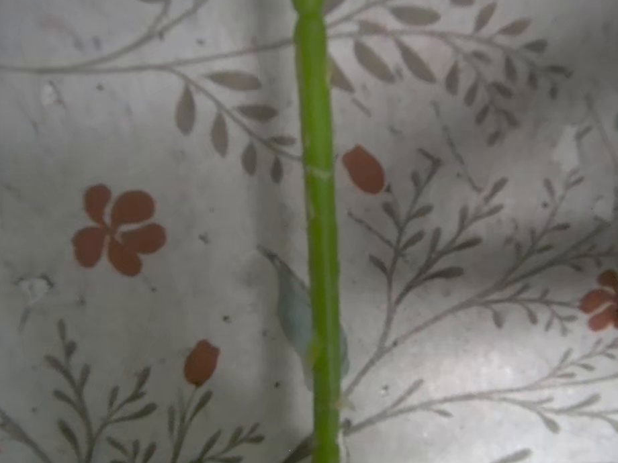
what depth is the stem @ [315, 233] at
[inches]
Around 3.5 inches.
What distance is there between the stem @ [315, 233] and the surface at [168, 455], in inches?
Around 2.1 inches.
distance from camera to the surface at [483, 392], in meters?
Around 0.096 meters.
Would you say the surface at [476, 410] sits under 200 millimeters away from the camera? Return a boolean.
True
